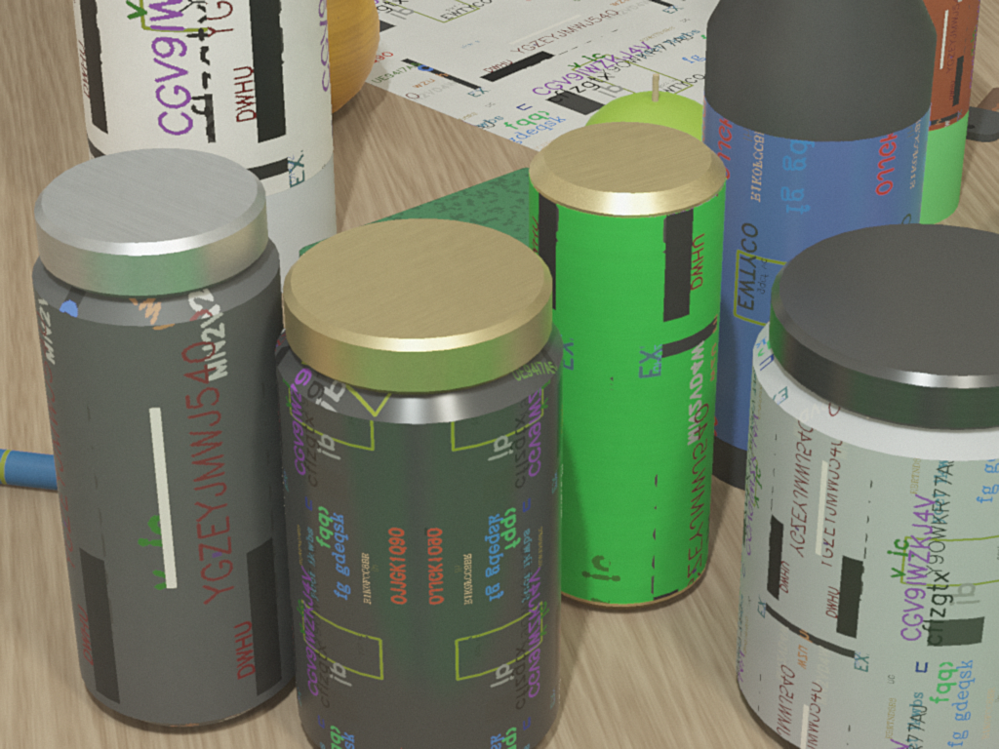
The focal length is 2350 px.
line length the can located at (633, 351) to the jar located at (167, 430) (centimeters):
13.0
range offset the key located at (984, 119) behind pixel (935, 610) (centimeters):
38.2
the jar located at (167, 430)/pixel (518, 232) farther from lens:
pixel (518, 232)
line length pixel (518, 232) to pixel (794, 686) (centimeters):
23.9
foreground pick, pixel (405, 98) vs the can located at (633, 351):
can located at (633, 351)
